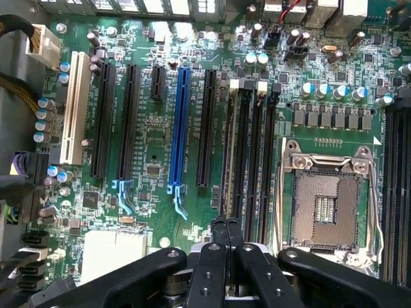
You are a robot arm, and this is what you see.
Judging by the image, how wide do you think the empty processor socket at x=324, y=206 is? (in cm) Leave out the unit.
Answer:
4.8
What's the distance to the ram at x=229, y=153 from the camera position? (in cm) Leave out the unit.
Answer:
19.6
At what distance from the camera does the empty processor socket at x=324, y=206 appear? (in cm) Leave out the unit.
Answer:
19.2
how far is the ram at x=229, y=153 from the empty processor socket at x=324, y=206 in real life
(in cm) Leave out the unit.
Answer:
8.3
